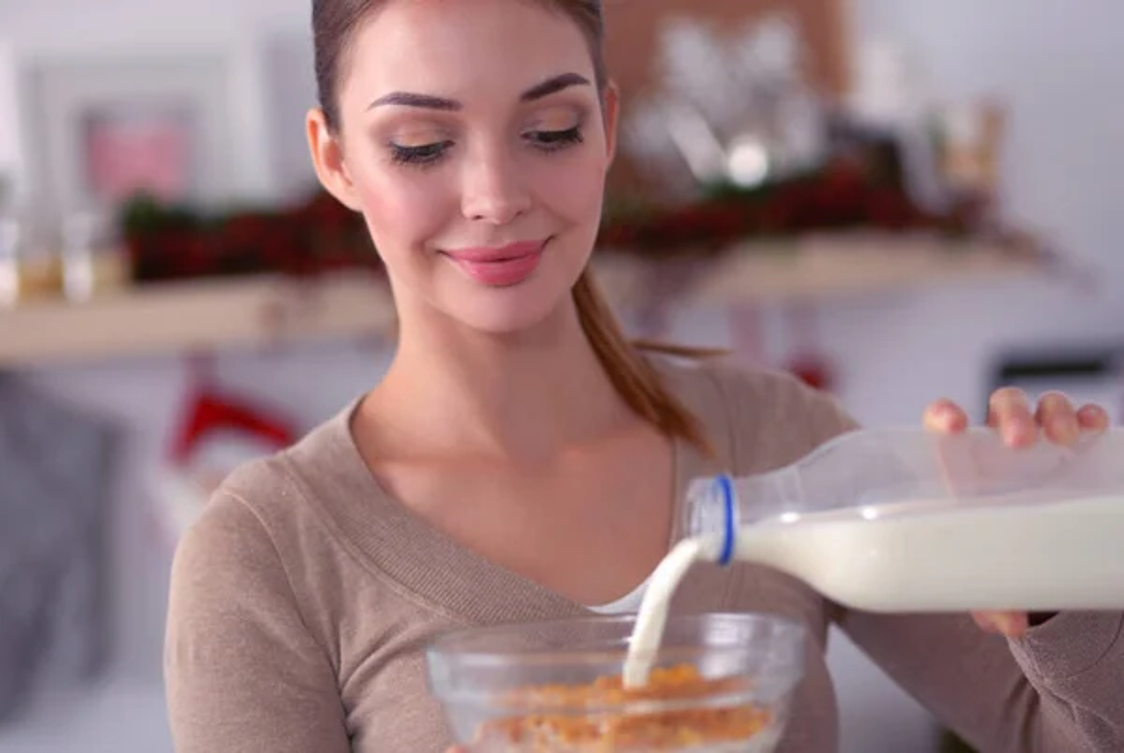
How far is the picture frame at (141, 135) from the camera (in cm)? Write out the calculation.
Opposite edges: (29, 135), (232, 135)
Physical size ≈ 18.1 cm
Size in the image = 232 − 29 = 203 px
Focal length ≈ 2600 px
Depth = focal length × physical size / size in the image = 2600 × 18.1 / 203 = 231.8 cm
